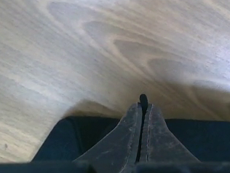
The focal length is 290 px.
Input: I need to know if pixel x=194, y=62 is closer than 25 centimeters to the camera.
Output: yep
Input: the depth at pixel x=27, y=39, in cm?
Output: 20.1 centimeters
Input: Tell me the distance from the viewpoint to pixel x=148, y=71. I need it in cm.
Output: 20.2 centimeters
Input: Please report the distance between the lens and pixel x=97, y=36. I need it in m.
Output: 0.198 meters
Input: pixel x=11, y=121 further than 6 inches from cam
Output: yep
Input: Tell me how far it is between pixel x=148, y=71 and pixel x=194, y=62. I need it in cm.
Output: 3.4 centimeters
